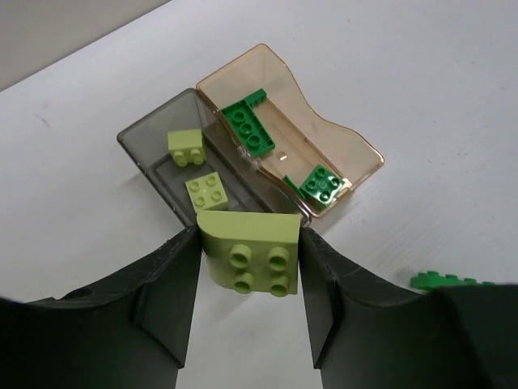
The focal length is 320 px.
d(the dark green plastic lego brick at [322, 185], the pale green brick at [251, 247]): 18.1 centimetres
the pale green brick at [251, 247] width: 4.1 centimetres
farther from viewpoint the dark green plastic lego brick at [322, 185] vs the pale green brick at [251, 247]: The dark green plastic lego brick
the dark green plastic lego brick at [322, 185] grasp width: 3.0 centimetres
